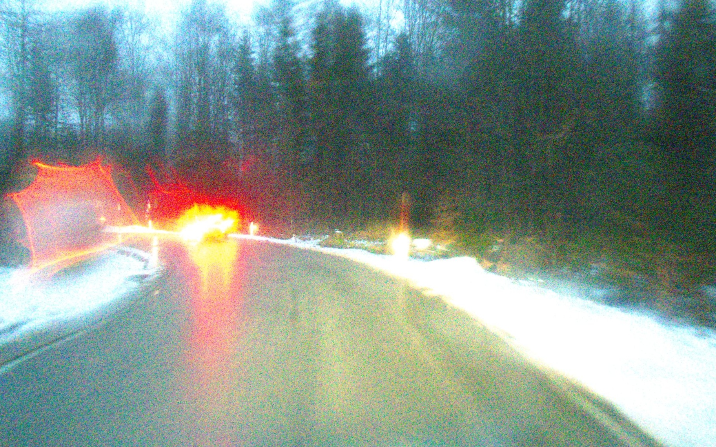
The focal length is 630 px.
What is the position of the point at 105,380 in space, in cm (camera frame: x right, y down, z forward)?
(-245, 145, 619)

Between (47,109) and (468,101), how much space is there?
2182cm

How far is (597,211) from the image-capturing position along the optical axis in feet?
60.9

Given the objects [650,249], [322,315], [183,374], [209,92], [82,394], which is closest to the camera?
[82,394]

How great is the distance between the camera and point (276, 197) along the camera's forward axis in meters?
54.8

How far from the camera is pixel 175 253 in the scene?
21.8 m

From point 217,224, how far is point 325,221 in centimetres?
2016

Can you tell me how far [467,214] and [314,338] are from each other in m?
20.9

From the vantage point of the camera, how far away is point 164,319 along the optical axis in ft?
32.1

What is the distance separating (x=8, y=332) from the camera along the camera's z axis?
9.73 meters

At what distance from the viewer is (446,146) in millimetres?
29183

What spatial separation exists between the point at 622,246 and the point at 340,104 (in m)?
51.5

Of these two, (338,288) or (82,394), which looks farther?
(338,288)

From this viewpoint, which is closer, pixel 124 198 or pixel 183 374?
pixel 183 374

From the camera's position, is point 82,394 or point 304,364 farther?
point 304,364

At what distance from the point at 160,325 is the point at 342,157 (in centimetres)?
6110

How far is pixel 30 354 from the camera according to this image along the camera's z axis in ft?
24.9

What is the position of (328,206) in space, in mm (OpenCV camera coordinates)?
(-2530, -1410, 55643)

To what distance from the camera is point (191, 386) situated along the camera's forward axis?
5.99 meters

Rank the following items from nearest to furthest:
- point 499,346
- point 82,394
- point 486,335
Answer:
point 82,394 < point 499,346 < point 486,335

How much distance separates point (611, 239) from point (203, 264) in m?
13.3

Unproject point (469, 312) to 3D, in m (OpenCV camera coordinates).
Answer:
(1.81, 1.38, 10.31)

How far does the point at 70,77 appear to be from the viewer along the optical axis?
32.2 meters
